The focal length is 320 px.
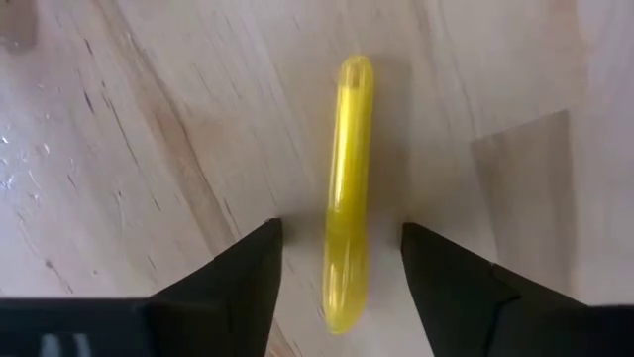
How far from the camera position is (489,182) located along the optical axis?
101mm

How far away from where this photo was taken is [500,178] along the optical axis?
0.329ft

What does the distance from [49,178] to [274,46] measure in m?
0.085

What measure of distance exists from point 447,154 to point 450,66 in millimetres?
26

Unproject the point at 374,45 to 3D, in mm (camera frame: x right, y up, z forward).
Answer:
(16, 39, 92)

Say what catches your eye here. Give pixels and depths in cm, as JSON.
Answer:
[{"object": "yellow marker", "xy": [349, 188], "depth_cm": 9.4}]

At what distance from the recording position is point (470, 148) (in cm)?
9.8

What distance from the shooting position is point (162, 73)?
9.5 centimetres

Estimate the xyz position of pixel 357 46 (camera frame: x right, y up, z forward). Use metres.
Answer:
(0.011, 0.039, 0.092)

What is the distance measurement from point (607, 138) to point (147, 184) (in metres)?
0.144

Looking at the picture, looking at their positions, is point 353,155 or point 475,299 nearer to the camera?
point 475,299

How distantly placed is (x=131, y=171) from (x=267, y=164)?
0.145 ft

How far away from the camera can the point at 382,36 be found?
0.091m

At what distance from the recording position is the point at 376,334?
11.5cm

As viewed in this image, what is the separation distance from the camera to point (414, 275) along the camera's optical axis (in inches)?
3.71

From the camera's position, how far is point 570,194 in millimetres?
101
